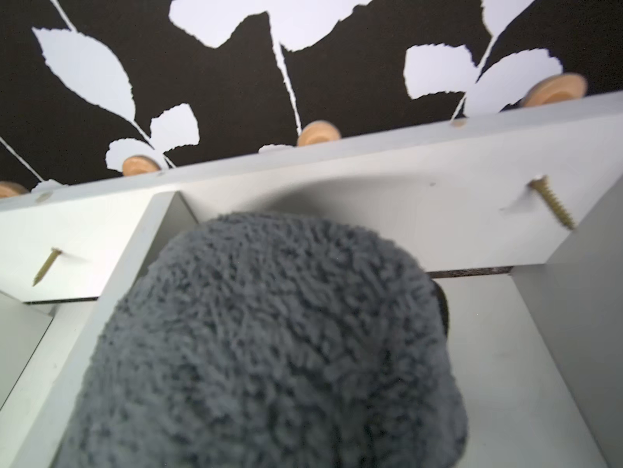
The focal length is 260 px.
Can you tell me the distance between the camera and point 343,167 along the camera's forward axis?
10.7 cm

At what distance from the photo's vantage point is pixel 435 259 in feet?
0.50

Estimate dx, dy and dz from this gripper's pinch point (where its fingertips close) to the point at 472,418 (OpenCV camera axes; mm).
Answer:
(92, 37, 50)

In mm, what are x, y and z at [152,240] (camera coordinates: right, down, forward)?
(-63, 2, 98)

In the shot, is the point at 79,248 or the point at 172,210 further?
the point at 79,248

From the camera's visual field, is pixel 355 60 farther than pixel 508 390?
Yes

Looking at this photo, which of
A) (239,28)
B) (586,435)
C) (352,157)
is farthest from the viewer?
(239,28)

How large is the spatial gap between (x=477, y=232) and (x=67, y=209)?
0.20 m

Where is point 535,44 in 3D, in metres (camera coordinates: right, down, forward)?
(0.219, -0.174, 0.285)

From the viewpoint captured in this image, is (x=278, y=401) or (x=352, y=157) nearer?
(x=278, y=401)

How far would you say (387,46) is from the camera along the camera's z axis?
276 mm

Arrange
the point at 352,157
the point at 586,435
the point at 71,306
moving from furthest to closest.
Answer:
the point at 71,306 → the point at 586,435 → the point at 352,157

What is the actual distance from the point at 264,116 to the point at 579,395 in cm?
33.9

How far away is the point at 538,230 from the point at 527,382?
0.08 m

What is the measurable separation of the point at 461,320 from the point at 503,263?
0.137 ft

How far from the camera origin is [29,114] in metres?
0.30

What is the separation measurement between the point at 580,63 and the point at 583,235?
281mm

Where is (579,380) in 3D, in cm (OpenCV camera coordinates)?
(13.7, 7.0, 14.5)

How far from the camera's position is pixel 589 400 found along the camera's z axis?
0.465 ft

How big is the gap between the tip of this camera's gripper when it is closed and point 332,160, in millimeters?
82

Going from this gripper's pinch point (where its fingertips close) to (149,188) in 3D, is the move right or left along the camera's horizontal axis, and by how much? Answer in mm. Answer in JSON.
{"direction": "left", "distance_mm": 66}

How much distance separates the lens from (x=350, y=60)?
0.929ft

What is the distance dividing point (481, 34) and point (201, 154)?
33.8 centimetres

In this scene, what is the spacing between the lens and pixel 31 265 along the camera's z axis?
0.15 meters

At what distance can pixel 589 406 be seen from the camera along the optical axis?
141mm

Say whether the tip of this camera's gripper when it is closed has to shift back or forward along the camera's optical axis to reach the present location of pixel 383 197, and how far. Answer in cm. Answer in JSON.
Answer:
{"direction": "forward", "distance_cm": 2.6}

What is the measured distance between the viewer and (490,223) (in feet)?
0.43
